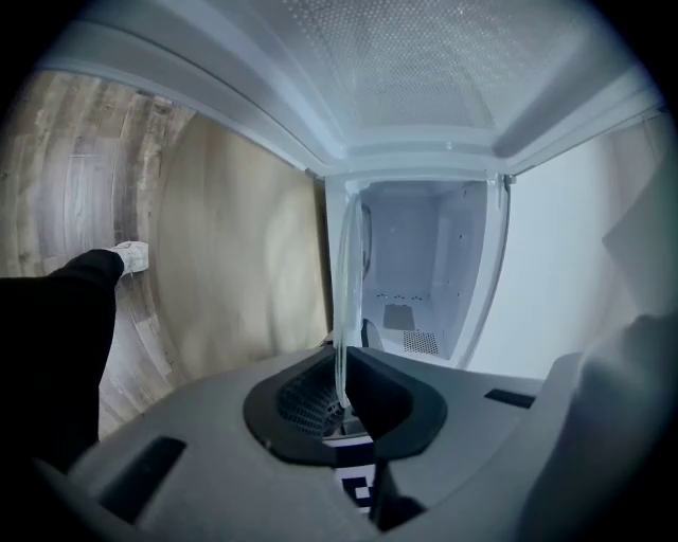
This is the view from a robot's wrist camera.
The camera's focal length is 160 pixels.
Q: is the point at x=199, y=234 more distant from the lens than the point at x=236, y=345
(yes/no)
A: No
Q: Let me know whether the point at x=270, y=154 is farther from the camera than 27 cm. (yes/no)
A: No
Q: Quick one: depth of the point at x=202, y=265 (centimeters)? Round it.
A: 8 cm
